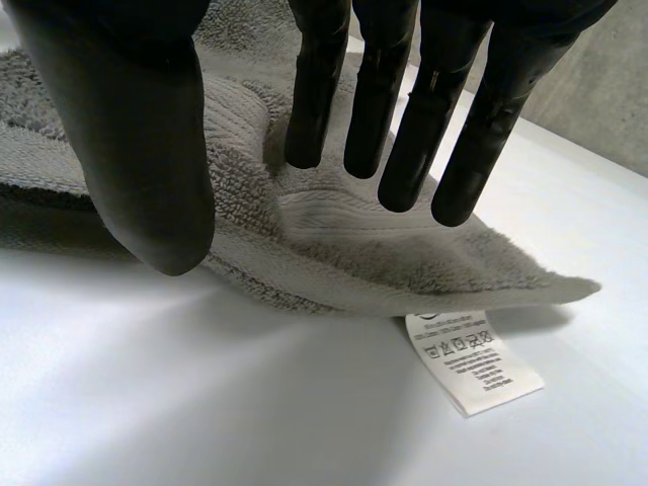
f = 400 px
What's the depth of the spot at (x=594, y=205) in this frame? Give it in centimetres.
It's 43.4 cm away.

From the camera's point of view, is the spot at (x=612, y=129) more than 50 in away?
Nope.

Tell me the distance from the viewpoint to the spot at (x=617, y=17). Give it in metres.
I'd estimate 0.555 m.

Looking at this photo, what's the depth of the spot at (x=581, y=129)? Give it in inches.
Depth: 24.2 in.

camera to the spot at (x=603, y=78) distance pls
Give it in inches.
Looks like 22.9 in.

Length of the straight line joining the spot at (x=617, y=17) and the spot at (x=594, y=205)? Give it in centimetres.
Best guess: 32.0 cm.

